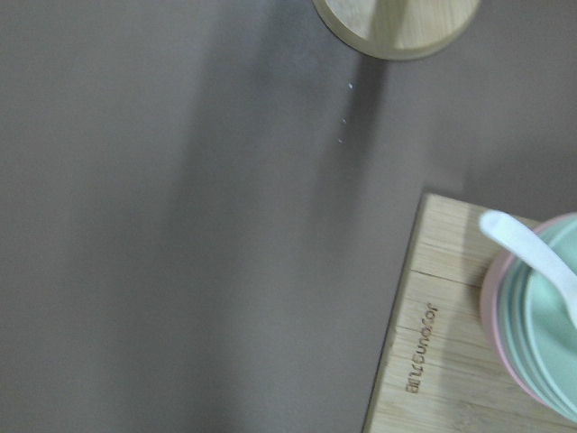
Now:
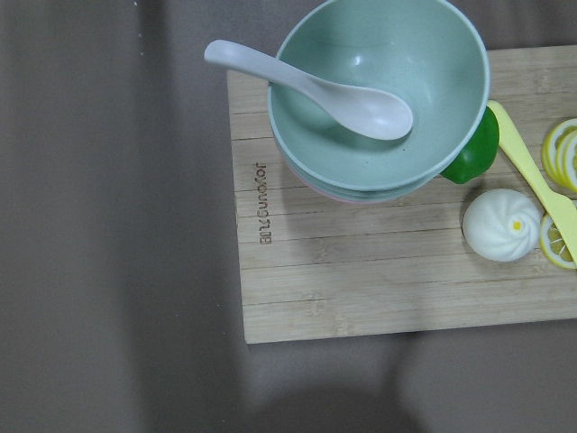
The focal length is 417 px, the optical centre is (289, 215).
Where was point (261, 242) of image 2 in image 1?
[407, 389]
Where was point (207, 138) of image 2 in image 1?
[382, 256]
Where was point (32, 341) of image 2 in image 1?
[122, 414]
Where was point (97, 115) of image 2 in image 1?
[274, 192]
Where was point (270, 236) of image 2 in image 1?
[417, 386]
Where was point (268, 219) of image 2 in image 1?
[421, 367]
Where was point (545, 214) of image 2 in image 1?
out of view
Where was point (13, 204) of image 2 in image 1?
[151, 256]
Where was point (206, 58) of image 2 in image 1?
[483, 228]
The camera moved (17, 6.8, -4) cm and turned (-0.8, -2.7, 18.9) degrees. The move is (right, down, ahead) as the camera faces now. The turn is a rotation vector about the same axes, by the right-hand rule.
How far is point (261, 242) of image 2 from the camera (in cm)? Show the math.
In image 1: (407, 389)
Lens distortion: small
Corrected for the turn = (407, 389) rotated by (0.8, 2.7, -18.9) degrees = (478, 334)
Parallax in x = 478 - 261 = 217 px
Pixels from centre = 478 - 289 = 189 px
Depth = (focal length · move right - pixels from centre · move ahead) / parallax = (417 · 17 - 189 · (-4)) / 217 = (7089 - (-756)) / 217 = 7845 / 217 = 36.2 cm
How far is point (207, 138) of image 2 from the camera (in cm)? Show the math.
In image 1: (382, 256)
Lens distortion: small
Corrected for the turn = (382, 256) rotated by (0.8, 2.7, -18.9) degrees = (410, 215)
Parallax in x = 410 - 207 = 203 px
Pixels from centre = 410 - 289 = 121 px
Depth = (focal length · move right - pixels from centre · move ahead) / parallax = (417 · 17 - 121 · (-4)) / 203 = (7089 - (-484)) / 203 = 7573 / 203 = 37.3 cm
